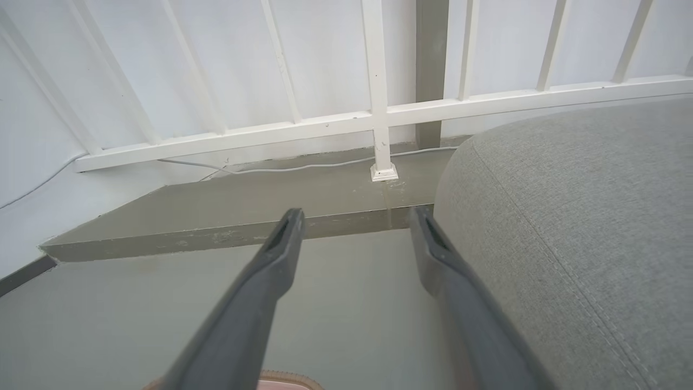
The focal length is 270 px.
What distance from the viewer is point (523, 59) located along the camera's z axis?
654mm

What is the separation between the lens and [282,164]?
0.904m

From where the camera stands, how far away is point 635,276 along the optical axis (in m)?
0.162

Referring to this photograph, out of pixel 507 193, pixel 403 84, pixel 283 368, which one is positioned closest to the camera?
pixel 507 193

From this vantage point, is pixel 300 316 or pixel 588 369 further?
pixel 300 316

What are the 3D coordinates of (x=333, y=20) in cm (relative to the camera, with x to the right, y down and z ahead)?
(-3.1, -47.1, 71.1)

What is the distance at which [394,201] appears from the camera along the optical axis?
2.131 feet

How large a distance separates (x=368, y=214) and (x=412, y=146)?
35.0 centimetres

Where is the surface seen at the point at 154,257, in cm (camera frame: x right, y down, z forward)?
(-53.2, 17.6, 72.9)

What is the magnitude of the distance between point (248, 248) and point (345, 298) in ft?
0.998

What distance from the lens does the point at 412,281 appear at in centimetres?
54.8

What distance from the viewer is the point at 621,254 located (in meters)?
0.175

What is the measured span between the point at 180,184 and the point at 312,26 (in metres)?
0.653

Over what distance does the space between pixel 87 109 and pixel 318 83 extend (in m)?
0.633

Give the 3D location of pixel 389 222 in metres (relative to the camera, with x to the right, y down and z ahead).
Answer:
(0.109, 0.069, 0.655)

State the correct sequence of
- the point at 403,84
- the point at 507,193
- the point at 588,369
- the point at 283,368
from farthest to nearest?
the point at 403,84 → the point at 283,368 → the point at 507,193 → the point at 588,369

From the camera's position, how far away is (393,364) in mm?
435

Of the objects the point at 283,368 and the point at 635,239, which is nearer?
the point at 635,239

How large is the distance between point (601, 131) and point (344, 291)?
0.478m

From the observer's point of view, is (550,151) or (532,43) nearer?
(550,151)

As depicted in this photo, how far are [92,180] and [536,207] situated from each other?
105.2cm

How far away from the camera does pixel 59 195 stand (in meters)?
0.715

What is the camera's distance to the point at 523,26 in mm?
611
